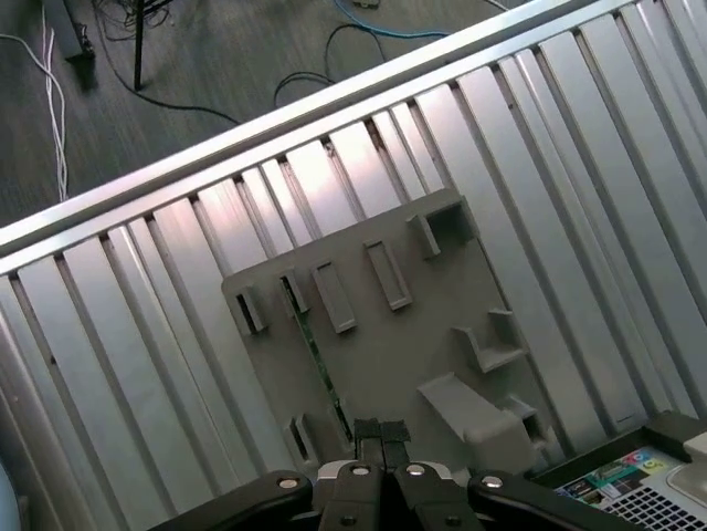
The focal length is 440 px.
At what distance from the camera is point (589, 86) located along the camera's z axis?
14.73 inches

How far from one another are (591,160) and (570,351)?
16.4cm

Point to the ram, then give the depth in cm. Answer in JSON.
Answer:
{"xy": [317, 350], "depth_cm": 34.5}

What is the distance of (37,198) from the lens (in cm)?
117.3

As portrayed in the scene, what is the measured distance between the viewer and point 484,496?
0.343ft

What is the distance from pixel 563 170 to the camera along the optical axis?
37.1 cm

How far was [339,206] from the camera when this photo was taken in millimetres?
364

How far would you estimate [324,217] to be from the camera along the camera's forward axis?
0.36m

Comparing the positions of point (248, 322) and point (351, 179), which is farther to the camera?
point (351, 179)

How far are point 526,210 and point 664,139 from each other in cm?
13.7

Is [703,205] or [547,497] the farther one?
[703,205]

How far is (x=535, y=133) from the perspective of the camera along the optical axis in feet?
1.22

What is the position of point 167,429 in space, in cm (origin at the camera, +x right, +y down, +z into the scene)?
(-15.0, 12.8, 35.3)

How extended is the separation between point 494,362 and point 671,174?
23.3 centimetres

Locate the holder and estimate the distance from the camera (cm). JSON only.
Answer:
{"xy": [387, 344], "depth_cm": 35.4}

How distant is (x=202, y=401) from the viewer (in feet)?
1.17

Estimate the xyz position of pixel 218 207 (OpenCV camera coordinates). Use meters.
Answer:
(-0.110, -0.053, 0.361)

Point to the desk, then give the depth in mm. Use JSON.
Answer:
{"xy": [552, 199], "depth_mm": 371}

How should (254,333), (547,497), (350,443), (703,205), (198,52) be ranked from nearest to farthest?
(547,497), (350,443), (254,333), (703,205), (198,52)

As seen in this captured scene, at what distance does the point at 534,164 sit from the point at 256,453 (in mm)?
334
